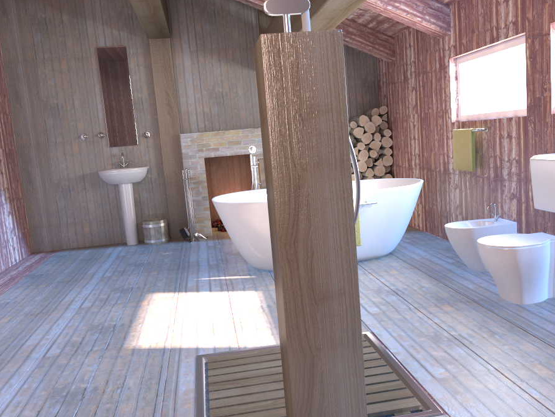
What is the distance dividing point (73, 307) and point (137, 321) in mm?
790

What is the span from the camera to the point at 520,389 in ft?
7.77

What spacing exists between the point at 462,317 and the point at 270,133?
2.13 metres

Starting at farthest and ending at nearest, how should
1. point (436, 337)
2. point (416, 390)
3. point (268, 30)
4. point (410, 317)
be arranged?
point (268, 30)
point (410, 317)
point (436, 337)
point (416, 390)

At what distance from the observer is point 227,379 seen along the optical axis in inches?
107

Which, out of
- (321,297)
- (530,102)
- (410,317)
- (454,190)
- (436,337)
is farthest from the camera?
(454,190)

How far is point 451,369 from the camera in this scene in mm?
2619

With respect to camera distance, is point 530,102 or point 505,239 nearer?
point 505,239

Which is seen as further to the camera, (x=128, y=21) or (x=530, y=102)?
(x=128, y=21)

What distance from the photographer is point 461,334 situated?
305 centimetres

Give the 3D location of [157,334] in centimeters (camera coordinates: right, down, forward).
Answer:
(-76, 79, 350)

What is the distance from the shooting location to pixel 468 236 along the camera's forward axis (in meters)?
4.16

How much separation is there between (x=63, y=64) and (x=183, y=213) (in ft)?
7.51

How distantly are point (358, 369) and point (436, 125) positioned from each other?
13.6 feet

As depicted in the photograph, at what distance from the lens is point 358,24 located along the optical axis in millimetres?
6459

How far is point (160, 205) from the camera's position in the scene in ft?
23.3

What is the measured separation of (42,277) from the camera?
17.9 feet

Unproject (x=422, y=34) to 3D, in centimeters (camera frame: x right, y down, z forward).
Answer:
(149, -179, 569)

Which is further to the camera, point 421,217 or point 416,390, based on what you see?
point 421,217

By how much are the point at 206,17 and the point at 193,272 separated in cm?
346

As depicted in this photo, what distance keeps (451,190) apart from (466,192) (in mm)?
320

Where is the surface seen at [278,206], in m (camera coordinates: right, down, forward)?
(0.00, -0.01, 1.77)

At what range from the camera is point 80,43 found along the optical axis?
6.76 metres
